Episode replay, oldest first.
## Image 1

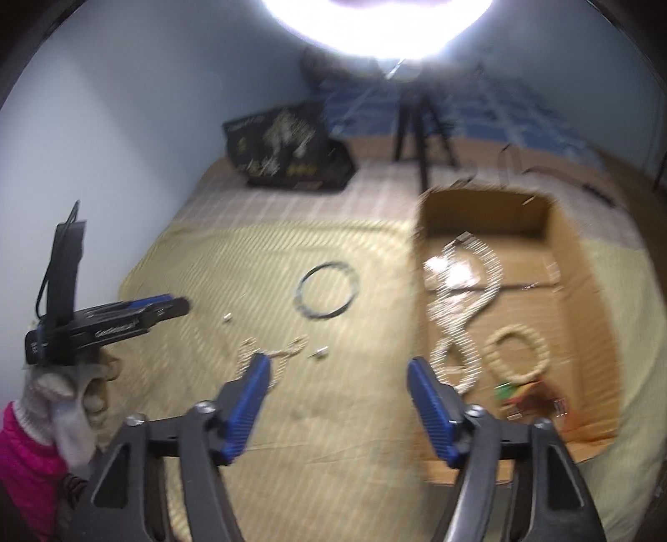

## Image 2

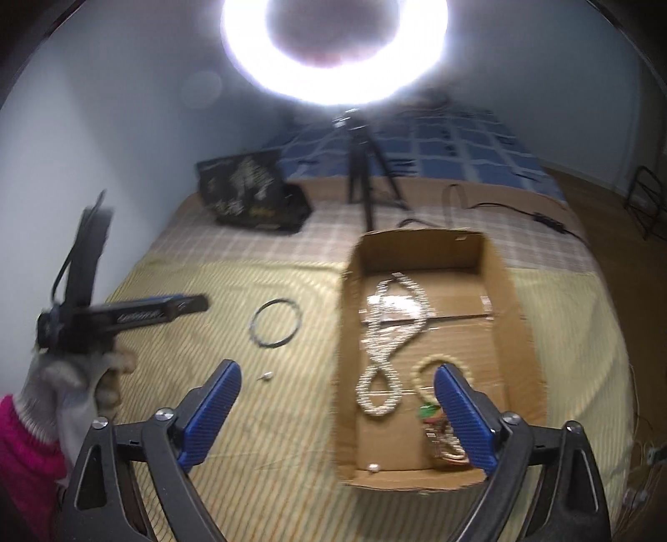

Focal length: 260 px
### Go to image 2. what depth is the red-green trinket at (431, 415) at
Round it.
8 in or so.

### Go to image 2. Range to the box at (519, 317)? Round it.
About 8 in.

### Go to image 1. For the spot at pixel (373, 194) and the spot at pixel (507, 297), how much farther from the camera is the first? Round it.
6 in more distance.

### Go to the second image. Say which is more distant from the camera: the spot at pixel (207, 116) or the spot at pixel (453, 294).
the spot at pixel (207, 116)

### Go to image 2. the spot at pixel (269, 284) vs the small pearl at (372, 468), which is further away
The spot at pixel (269, 284) is farther.

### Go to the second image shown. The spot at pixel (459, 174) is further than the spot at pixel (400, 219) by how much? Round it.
4 in more distance.

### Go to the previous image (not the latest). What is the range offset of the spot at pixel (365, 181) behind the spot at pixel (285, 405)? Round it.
My estimate is 6 in.

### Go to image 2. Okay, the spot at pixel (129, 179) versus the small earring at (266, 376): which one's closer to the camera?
It looks like the small earring at (266, 376) is nearer.

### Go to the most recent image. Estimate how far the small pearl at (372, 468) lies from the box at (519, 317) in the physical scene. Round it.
About 8 in.

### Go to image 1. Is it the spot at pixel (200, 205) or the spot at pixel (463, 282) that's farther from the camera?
The farther one is the spot at pixel (200, 205).

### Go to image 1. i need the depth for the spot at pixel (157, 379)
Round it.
11 in from the camera.

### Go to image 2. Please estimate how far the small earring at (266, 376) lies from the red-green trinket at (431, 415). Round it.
Roughly 7 in.

